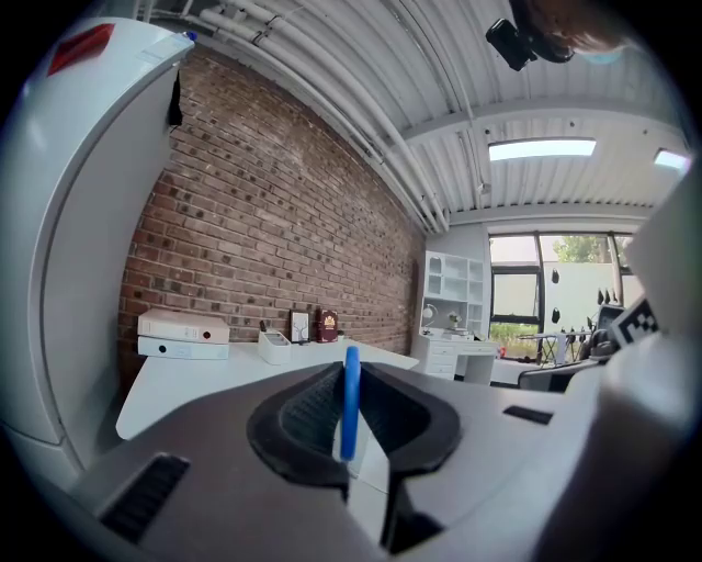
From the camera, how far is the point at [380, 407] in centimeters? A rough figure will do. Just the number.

7

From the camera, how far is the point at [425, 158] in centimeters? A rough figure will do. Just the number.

176

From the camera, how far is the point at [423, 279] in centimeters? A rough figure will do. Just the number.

229

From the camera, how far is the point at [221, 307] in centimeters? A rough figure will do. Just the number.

69

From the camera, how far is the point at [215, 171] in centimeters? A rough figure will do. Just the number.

62

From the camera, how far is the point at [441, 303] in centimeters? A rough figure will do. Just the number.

225

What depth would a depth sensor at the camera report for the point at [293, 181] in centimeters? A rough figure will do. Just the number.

98

